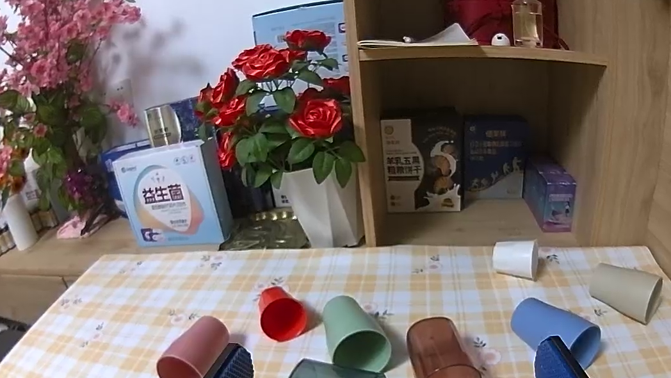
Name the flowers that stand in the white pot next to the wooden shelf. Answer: Red roses are in the white pot next to the shelf.
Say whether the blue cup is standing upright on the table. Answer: No, it's on its side.
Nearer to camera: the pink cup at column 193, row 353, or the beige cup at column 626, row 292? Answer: pink cup
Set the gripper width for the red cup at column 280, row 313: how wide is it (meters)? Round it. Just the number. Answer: 0.07
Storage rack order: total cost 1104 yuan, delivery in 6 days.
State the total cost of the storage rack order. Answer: 1104 yuan
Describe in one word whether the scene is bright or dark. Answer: Bright
